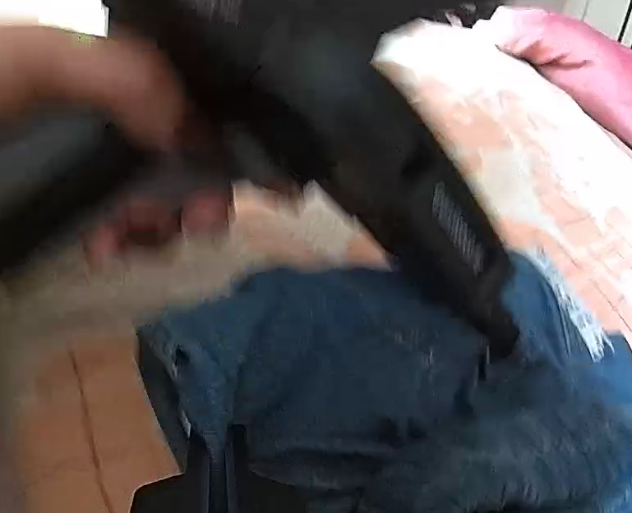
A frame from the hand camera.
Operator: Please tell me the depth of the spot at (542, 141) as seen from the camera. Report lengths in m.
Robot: roughly 0.504 m
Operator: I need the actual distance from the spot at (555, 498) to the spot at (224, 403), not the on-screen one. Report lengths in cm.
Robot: roughly 10.2 cm
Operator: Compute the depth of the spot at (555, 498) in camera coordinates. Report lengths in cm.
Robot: roughly 12.4 cm
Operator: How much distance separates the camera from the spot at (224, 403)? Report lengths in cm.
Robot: roughly 13.1 cm
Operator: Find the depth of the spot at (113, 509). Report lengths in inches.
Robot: roughly 5.2 in
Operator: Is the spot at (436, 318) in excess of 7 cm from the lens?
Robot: yes
